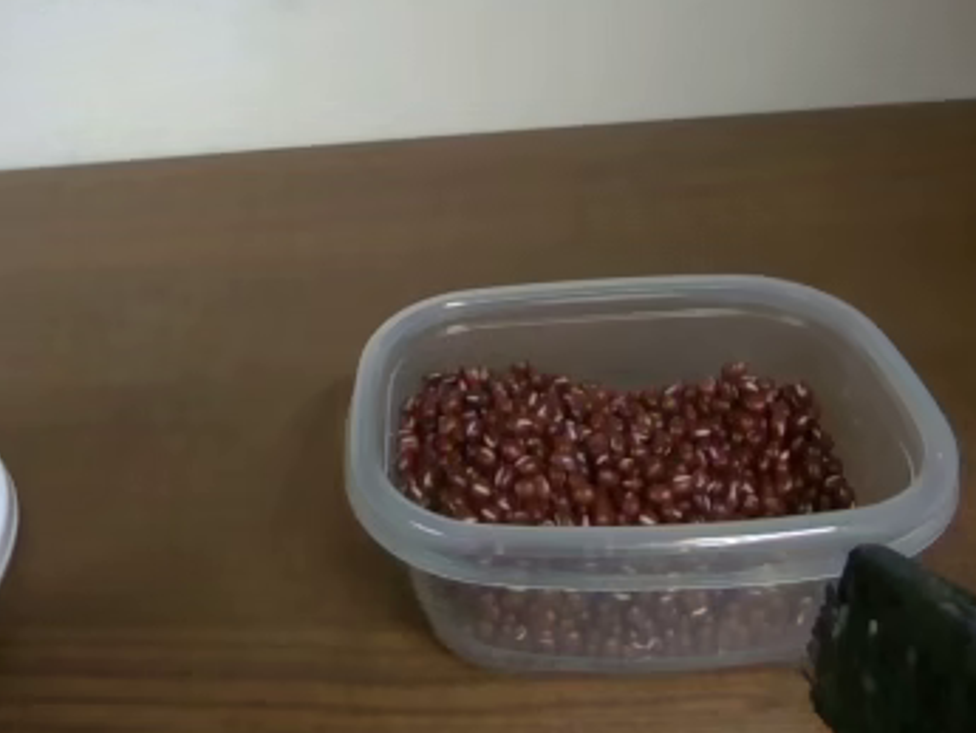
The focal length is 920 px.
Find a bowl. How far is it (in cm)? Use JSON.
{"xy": [649, 598], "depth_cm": 23.6}
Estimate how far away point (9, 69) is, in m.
0.611
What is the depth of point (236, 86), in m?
0.612
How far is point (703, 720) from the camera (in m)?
0.254
